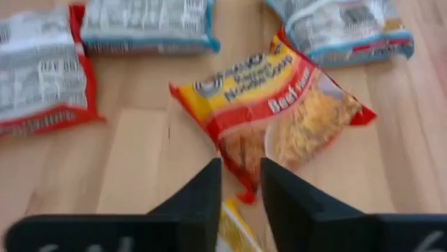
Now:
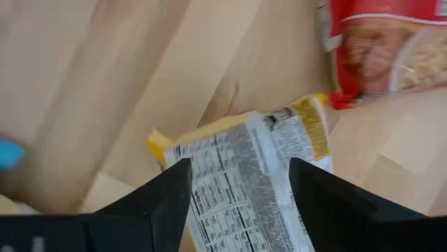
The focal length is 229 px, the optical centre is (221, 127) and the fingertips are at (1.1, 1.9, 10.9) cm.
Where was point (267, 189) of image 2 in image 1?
out of view
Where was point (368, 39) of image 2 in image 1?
[239, 145]
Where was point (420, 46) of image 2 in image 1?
[278, 132]
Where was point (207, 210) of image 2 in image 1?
out of view
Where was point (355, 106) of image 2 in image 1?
[260, 196]
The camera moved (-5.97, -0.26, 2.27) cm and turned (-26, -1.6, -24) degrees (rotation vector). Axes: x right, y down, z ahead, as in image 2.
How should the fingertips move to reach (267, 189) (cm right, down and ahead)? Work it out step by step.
Match in image 1: out of view, so can't triangulate
Depth by eye ≈ 11.8 cm
Right of the camera = (x - centre x) × depth / focal length = (267 - 221) × 11.8 / 229 = 2.4 cm
Down from the camera = (y - centre y) × depth / focal length = (189 - 127) × 11.8 / 229 = 3.2 cm
Offset = (right, down, depth) - fingertips = (2.4, 3.2, 11.8) - (1.1, 1.9, 10.9) = (1.3, 1.3, 0.9) cm
Would closing now pinch that exact spot? maybe
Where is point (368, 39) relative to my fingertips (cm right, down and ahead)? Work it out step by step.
Match in image 1: (239, 145)
Lens distortion: small
Without the rotation = (239, 145) rotated by (26, 1.6, 24) degrees = (260, 48)
Disparity in x = 260 - 368 = -108 px
Pixels from centre = 260 - 221 = 39 px
Depth = (focal length × move right - pixels from centre × move ahead) / disparity = (229 × (-5.97) - 39 × 2.27) / (-108) = (-1367.13 - 88.53) / (-108) = -1455.66 / (-108) = 13.5 cm
Right of the camera = (x - centre x) × depth / focal length = (368 - 221) × 13.5 / 229 = 8.7 cm
Down from the camera = (y - centre y) × depth / focal length = (39 - 127) × 13.5 / 229 = -5.2 cm
Offset = (right, down, depth) - fingertips = (8.7, -5.2, 13.5) - (1.1, 1.9, 10.9) = (7.6, -7.1, 2.6) cm
Would closing now pinch that exact spot? no
